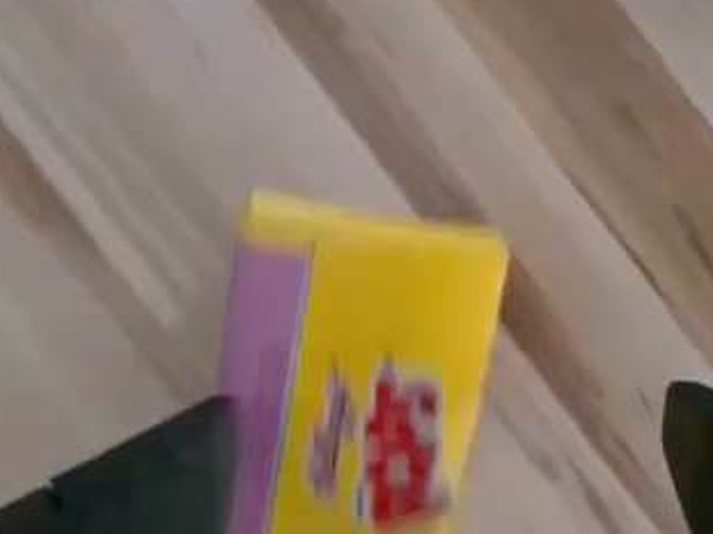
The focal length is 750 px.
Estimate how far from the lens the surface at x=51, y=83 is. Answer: 24.4 centimeters
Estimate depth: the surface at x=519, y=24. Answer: 22.9 centimeters
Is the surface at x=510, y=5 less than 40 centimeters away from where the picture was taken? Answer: yes
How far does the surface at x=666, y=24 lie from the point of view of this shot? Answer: 22.5 centimeters
